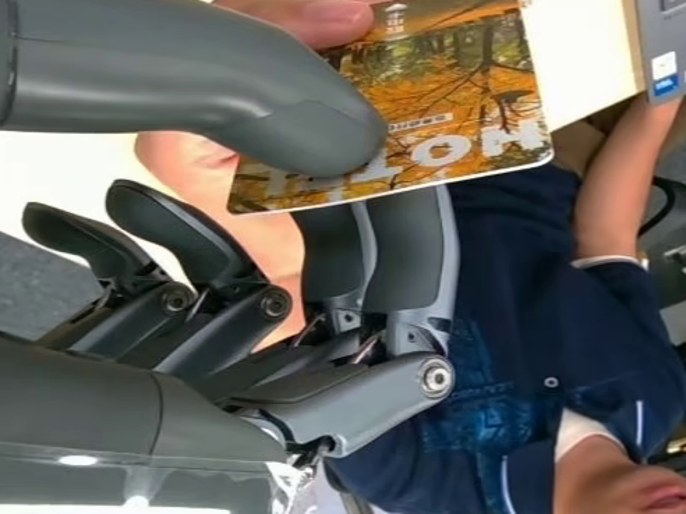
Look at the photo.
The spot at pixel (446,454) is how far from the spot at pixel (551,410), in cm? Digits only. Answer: 10.9
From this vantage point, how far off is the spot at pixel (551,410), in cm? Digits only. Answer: 54.6
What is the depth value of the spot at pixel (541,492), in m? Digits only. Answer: 0.516
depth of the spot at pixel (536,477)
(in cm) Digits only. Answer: 52.0
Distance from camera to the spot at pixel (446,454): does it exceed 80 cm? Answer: Nope
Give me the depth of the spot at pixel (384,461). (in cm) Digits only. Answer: 50.7
